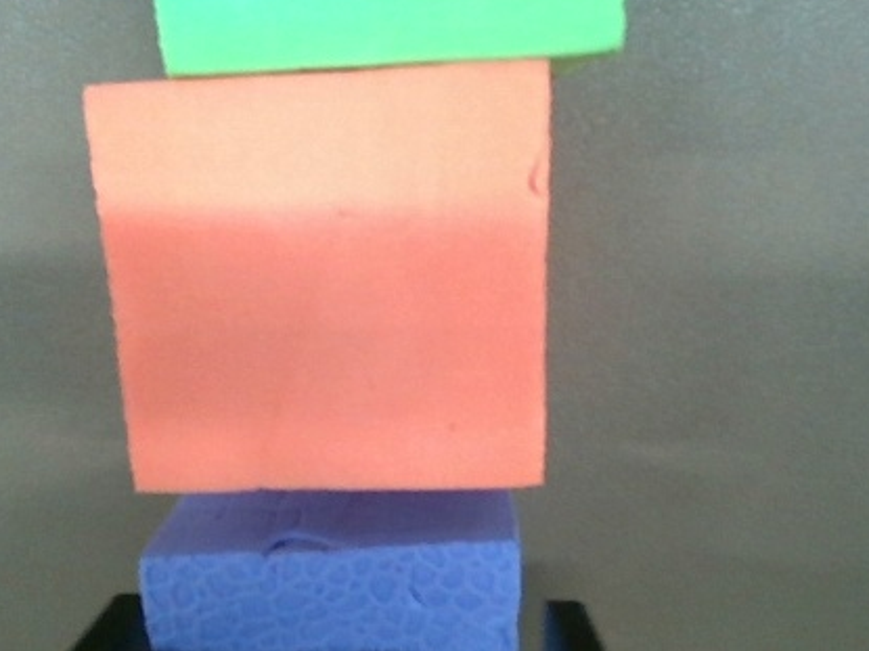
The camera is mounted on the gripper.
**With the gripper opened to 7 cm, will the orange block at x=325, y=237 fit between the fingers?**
Yes

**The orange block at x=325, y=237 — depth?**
10.3 cm

